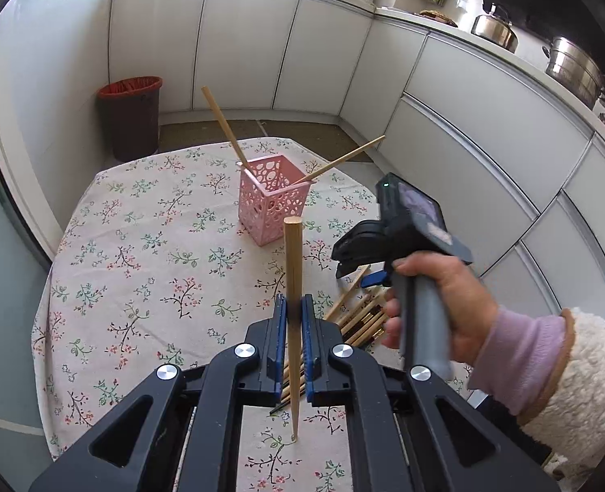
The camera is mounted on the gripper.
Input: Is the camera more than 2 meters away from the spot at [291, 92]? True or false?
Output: false
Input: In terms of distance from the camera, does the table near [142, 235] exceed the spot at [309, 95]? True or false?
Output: false
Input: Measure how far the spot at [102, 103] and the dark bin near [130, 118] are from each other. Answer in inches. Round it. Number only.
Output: 5
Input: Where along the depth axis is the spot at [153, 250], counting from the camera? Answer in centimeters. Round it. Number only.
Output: 31
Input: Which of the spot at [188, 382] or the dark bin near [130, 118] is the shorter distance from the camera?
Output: spot at [188, 382]
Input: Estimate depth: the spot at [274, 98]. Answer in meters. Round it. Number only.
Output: 1.09
